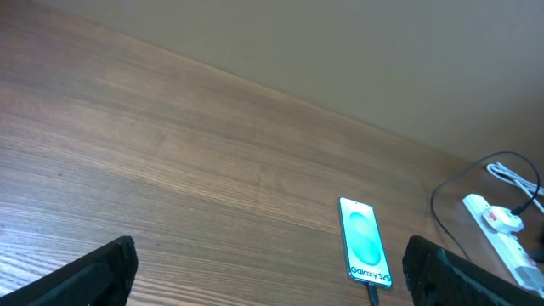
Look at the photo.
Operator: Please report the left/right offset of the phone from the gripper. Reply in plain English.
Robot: The left/right gap between the gripper fingers and the phone measures 138 mm to the right.
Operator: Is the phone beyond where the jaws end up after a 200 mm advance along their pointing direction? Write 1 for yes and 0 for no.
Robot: 1
